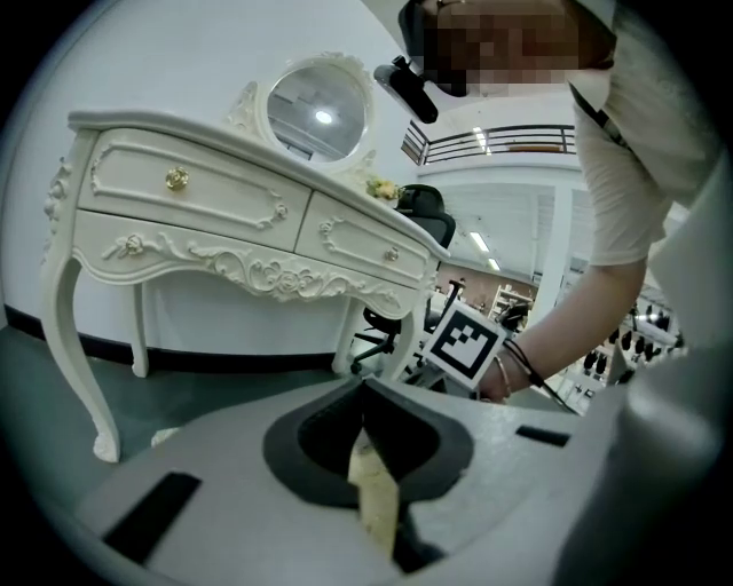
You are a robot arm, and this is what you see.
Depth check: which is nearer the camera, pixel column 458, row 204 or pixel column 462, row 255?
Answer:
pixel column 458, row 204
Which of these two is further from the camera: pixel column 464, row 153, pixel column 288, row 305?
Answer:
pixel column 464, row 153
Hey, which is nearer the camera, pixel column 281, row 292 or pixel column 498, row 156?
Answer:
pixel column 281, row 292
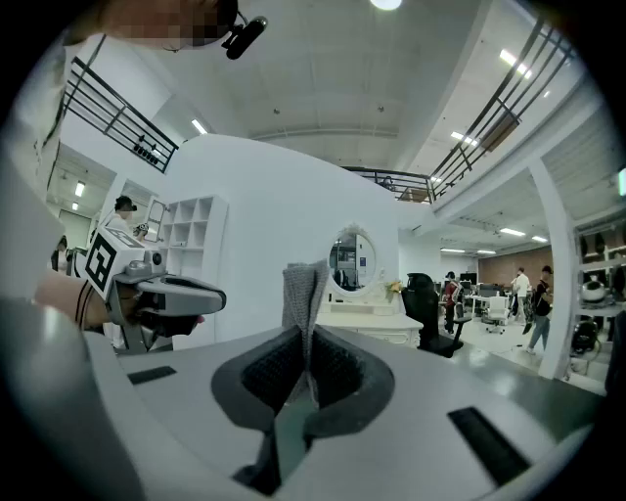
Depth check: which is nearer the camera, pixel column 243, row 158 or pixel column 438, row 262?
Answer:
pixel column 243, row 158
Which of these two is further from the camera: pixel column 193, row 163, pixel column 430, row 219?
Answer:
pixel column 430, row 219
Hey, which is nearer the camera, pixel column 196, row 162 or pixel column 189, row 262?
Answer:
pixel column 189, row 262
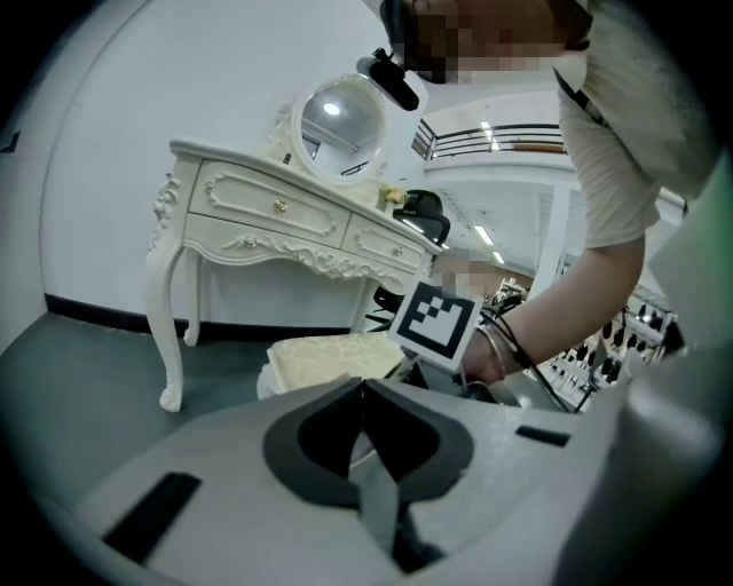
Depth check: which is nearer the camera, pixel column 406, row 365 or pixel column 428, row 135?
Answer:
pixel column 406, row 365
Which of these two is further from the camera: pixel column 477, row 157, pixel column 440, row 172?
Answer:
pixel column 440, row 172
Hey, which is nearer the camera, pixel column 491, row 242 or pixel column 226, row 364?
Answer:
pixel column 226, row 364
